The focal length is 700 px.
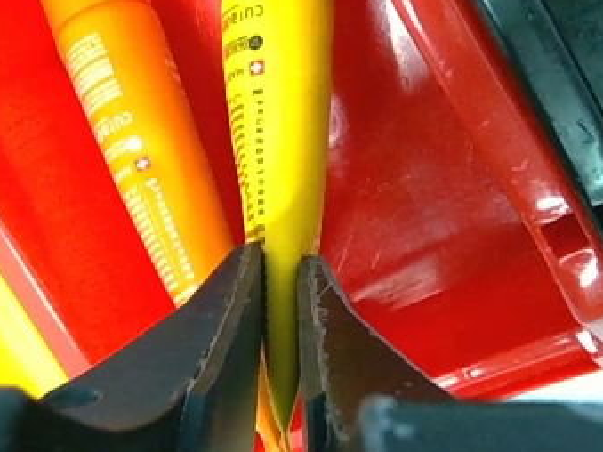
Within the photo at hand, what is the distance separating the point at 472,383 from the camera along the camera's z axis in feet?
0.57

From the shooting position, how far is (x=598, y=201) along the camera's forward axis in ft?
0.42

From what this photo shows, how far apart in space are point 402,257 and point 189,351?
133mm

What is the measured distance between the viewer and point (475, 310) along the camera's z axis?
7.47 inches

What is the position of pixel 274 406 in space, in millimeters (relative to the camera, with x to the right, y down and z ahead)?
(-5, 35, 138)

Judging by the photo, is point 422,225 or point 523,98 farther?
point 422,225

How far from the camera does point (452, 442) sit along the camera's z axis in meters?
0.03

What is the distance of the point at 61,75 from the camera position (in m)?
0.20

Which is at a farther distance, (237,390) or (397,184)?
(397,184)

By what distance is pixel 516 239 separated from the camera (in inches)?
7.87

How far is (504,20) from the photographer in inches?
4.67

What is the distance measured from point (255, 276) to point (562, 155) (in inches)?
2.35

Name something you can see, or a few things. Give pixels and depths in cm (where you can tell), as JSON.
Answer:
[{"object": "red bin", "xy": [450, 134]}, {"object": "yellow tube", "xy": [274, 18], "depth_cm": 13.9}]

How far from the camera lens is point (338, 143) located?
0.689ft

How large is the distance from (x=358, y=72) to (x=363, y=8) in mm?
18

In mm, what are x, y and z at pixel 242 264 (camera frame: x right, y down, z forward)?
(-11, 7, 131)

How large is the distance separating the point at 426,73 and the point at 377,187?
3.7cm

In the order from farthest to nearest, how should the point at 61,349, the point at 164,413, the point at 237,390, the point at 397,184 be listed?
the point at 397,184 → the point at 61,349 → the point at 237,390 → the point at 164,413
